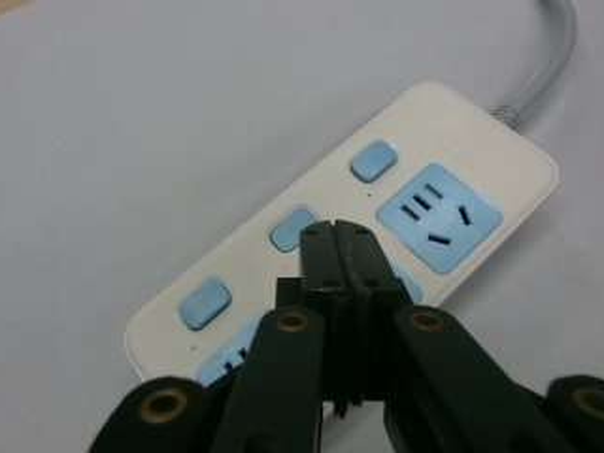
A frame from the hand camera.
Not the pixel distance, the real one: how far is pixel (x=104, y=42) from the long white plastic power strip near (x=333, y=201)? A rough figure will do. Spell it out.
eight inches
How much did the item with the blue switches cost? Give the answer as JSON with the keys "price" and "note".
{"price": null, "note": "can't tell the price from the photo"}
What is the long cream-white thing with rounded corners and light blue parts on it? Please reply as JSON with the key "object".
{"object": "power strip"}
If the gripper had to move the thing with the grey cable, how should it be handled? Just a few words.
Grip the body, don't pull the cable.
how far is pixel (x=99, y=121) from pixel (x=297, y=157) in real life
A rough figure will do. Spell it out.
five inches
